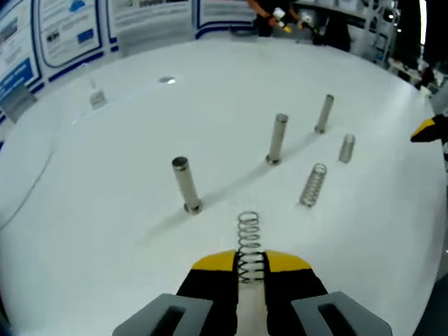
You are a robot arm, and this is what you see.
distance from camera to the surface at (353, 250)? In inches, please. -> 4.9 in
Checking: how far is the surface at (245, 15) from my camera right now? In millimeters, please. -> 1854 mm
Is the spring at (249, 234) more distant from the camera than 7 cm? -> Yes
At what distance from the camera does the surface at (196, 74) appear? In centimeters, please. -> 40.9 cm
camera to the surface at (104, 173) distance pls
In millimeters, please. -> 195 mm
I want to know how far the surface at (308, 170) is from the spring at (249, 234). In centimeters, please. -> 10.1 cm
